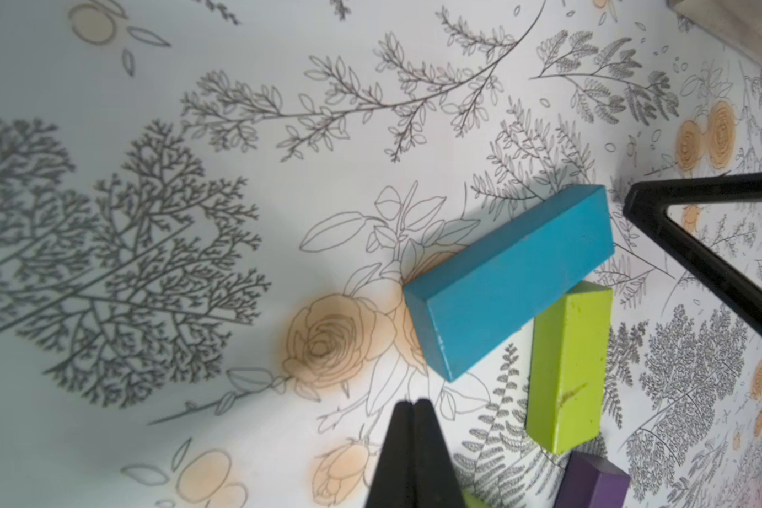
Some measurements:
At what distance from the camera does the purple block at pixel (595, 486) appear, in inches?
6.3 inches.
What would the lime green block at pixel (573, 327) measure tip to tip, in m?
0.062 meters.
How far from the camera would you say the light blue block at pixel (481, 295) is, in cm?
11.8 centimeters.
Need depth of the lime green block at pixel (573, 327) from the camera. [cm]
14.2 centimeters.
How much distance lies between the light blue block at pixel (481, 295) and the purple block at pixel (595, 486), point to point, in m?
0.112 meters.
